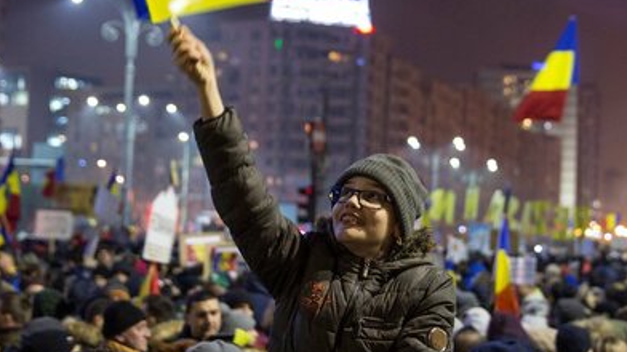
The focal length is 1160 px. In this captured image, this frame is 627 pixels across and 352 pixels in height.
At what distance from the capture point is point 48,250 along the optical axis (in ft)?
88.1

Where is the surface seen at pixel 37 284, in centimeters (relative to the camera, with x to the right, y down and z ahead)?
(-317, 125, 1370)

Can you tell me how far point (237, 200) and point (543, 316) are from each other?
9.40 m

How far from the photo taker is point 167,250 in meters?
13.1

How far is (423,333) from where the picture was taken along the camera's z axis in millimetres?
3093

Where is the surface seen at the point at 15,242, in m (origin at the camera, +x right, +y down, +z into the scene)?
(-5.77, 1.30, 23.15)

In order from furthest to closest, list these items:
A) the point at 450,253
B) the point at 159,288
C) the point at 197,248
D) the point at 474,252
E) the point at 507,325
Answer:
1. the point at 474,252
2. the point at 450,253
3. the point at 197,248
4. the point at 159,288
5. the point at 507,325

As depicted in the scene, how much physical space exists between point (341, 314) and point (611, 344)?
479cm

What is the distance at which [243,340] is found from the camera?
24.5 feet

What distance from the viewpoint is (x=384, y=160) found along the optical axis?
3.30 meters

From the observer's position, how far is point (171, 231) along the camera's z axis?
1342 centimetres

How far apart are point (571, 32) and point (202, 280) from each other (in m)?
8.87

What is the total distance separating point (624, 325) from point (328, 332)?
7073mm

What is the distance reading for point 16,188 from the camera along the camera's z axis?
83.2ft

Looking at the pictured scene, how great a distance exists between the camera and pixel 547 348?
29.2 feet

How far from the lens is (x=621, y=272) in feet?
73.5

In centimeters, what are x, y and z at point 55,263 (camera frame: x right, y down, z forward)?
(-438, 149, 2021)

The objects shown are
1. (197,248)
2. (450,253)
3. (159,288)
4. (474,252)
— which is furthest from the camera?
(474,252)

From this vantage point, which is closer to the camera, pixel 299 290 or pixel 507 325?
pixel 299 290

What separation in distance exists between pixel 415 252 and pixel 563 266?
23.1 metres

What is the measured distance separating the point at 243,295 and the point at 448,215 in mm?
21886

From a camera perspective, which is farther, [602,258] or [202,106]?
[602,258]

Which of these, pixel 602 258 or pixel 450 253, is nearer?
pixel 450 253
